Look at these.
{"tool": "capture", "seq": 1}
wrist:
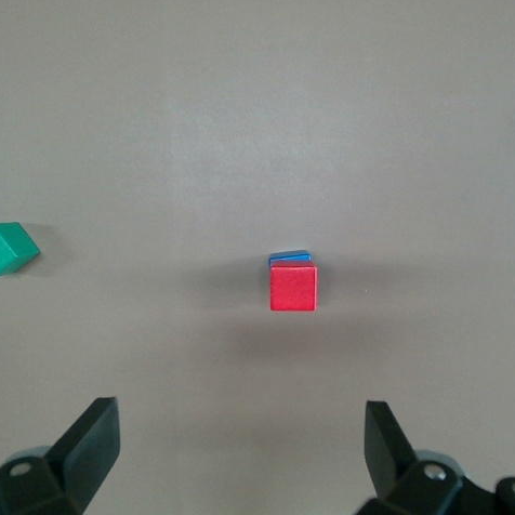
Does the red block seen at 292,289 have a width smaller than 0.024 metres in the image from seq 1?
Nope.
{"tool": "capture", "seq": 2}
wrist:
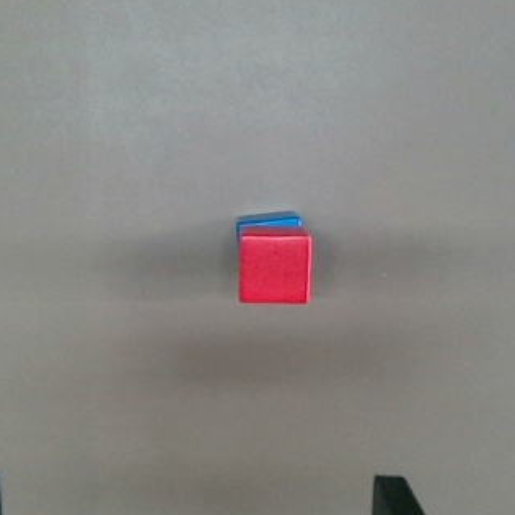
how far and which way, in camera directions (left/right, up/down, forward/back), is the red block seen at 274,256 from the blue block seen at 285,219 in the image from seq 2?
Left 0.011 metres; down 0.029 metres; back 0.043 metres.
